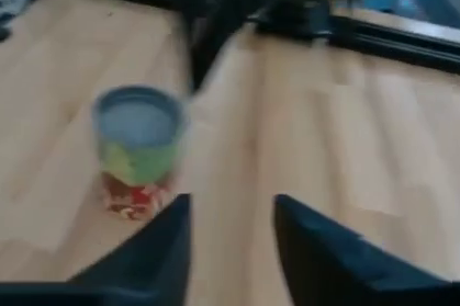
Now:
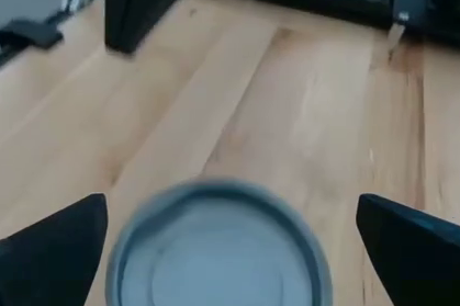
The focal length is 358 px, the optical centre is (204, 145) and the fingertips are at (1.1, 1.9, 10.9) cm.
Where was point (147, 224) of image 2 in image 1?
[106, 100]
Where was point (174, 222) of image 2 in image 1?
[118, 104]
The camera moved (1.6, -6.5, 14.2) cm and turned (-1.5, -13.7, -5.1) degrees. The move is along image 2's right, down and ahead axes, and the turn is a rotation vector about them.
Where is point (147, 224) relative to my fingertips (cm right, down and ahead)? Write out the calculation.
Match in image 1: (106, 100)
Lens distortion: small
Without the rotation = (106, 100) rotated by (1.5, 13.7, 5.1) degrees = (198, 88)
Parallax in y = 88 − 224 = -136 px
Pixels from centre = 88 − 145 = -57 px
Depth = (focal length × move down − pixels from centre × move ahead) ÷ parallax = (358 × (-6.5) − (-57) × 14.2) ÷ (-136) = (-2327 − (-809.4)) ÷ (-136) = -1517.6 ÷ (-136) = 11.2 cm
Right of the camera = (x − centre x) × depth ÷ focal length = (147 − 204) × 11.2 ÷ 358 = -1.8 cm
Down from the camera = (y − centre y) × depth ÷ focal length = (224 − 145) × 11.2 ÷ 358 = 2.5 cm
Offset = (right, down, depth) − fingertips = (-1.8, 2.5, 11.2) − (1.1, 1.9, 10.9) = (-2.9, 0.6, 0.3) cm
If I closed now, would that point be between the fingertips? maybe
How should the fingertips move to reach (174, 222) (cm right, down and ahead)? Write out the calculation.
Match in image 1: (118, 104)
Lens distortion: small
Without the rotation = (118, 104) rotated by (1.5, 13.7, 5.1) degrees = (209, 92)
Parallax in y = 92 − 222 = -130 px
Pixels from centre = 92 − 145 = -53 px
Depth = (focal length × move down − pixels from centre × move ahead) ÷ parallax = (358 × (-6.5) − (-53) × 14.2) ÷ (-130) = (-2327 − (-752.6)) ÷ (-130) = -1574.4 ÷ (-130) = 12.1 cm
Right of the camera = (x − centre x) × depth ÷ focal length = (174 − 204) × 12.1 ÷ 358 = -1.0 cm
Down from the camera = (y − centre y) × depth ÷ focal length = (222 − 145) × 12.1 ÷ 358 = 2.6 cm
Offset = (right, down, depth) − fingertips = (-1.0, 2.6, 12.1) − (1.1, 1.9, 10.9) = (-2.1, 0.7, 1.2) cm
If I closed now, would that point be between the fingertips? maybe
